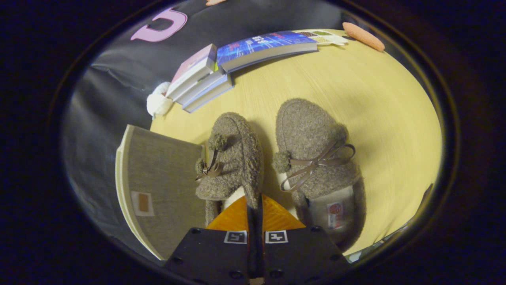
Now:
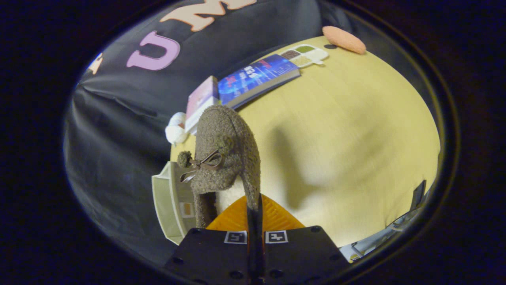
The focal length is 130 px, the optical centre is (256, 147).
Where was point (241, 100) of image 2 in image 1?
[244, 62]
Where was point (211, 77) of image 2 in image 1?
[210, 45]
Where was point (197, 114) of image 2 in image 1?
[183, 77]
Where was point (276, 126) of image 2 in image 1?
[286, 94]
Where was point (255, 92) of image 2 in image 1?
[262, 55]
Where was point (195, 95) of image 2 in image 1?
[188, 61]
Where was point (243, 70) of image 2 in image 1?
[250, 39]
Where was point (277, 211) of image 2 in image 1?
on the gripper
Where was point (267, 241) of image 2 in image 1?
on the gripper
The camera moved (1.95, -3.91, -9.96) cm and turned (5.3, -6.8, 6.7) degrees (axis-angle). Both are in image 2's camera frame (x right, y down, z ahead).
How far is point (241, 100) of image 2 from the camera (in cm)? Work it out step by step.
In image 1: (244, 62)
Lens distortion: too large to triangulate
Depth ≈ 37.1 cm
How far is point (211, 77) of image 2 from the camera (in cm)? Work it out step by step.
In image 1: (210, 45)
Lens distortion: too large to triangulate
Depth ≈ 45.0 cm
